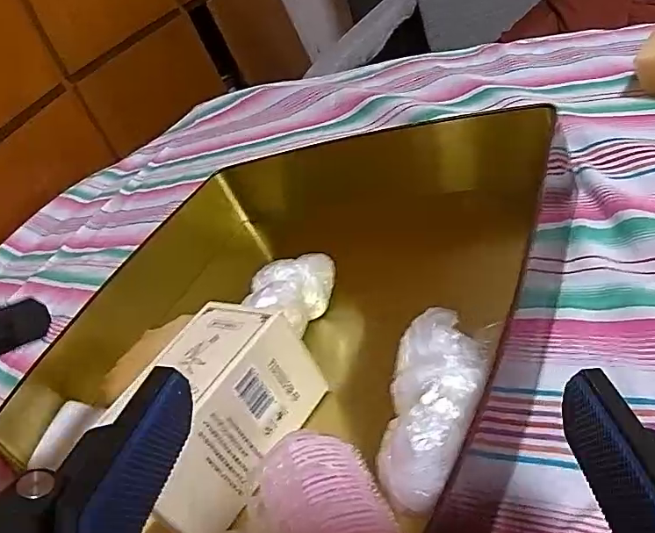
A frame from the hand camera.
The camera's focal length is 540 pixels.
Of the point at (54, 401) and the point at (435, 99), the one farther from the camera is the point at (435, 99).
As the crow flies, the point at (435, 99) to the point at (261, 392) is 12.8in.
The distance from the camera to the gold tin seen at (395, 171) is 13.6in.
